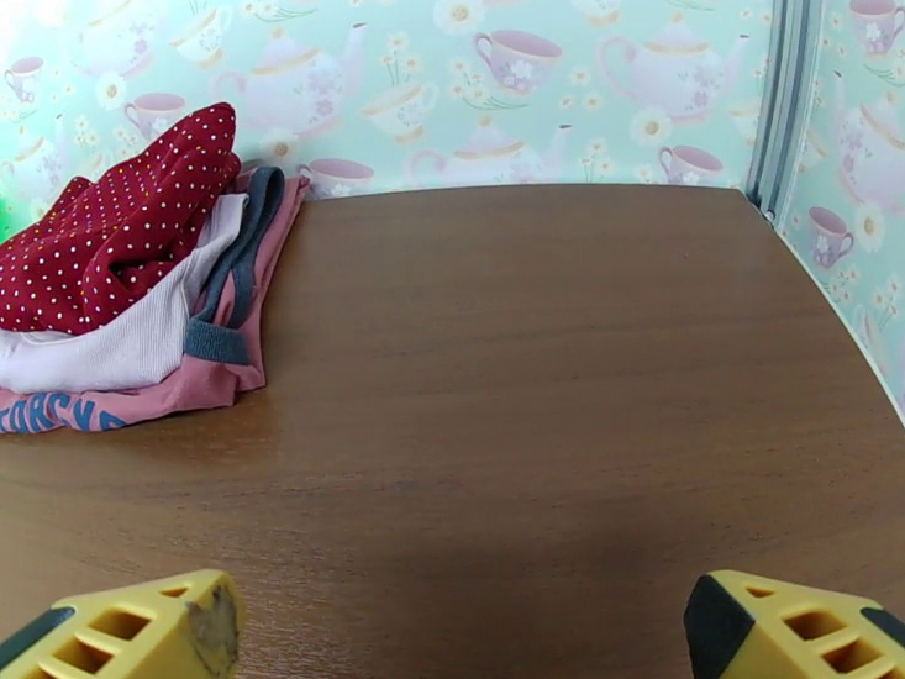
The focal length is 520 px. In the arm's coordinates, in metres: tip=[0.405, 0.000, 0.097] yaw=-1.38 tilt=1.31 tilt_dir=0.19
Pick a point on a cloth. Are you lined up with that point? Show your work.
Cloth: pixel (203, 383)
Where the gripper would land if lowered vertically: (488, 676)
Error right in the picture ≈ -0.133 m
Error up in the picture ≈ 0.114 m
Picture right, in the arm's axes = (cos(yaw), sin(yaw)) = (cos(-1.38), sin(-1.38)) = (0.190, -0.982)
Picture up, in the arm's axes = (-sin(yaw), cos(yaw)) = (0.982, 0.190)
Move = error right × picture right + error up × picture up = -0.133 × (0.190, -0.982) + 0.114 × (0.982, 0.190) = (0.087, 0.152) m
Goal = tip + move = (0.405, 0.000) + (0.087, 0.152) = (0.492, 0.152) m
Distance to move = √(0.087² + 0.152²) = 0.175 m
Lined up (within 0.02 m)? 0.175 ≥ 0.02, so no
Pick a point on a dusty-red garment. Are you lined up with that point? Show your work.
Dusty-red garment: pixel (114, 235)
Where the gripper would land if lowered vertically: (488, 676)
Error right in the picture ≈ -0.215 m
Error up in the picture ≈ 0.185 m
Picture right, in the arm's axes = (cos(yaw), sin(yaw)) = (cos(-1.38), sin(-1.38)) = (0.190, -0.982)
Picture up, in the arm's axes = (-sin(yaw), cos(yaw)) = (0.982, 0.190)
Move = error right × picture right + error up × picture up = -0.215 × (0.190, -0.982) + 0.185 × (0.982, 0.190) = (0.141, 0.246) m
Goal = tip + move = (0.405, 0.000) + (0.141, 0.246) = (0.546, 0.246) m
Distance to move = √(0.141² + 0.246²) = 0.284 m
Lined up (within 0.02 m)? 0.284 ≥ 0.02, so no
